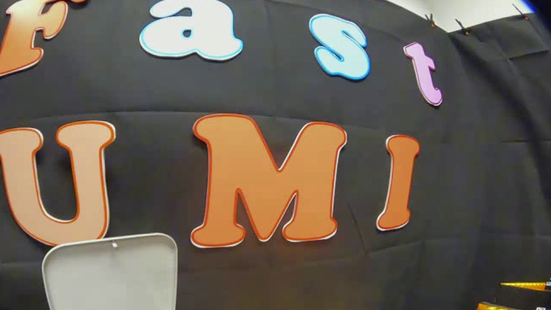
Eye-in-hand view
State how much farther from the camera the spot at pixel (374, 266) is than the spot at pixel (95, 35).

11 inches

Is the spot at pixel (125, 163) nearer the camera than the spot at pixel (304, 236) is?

Yes

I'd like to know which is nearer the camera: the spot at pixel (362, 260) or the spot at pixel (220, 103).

The spot at pixel (220, 103)

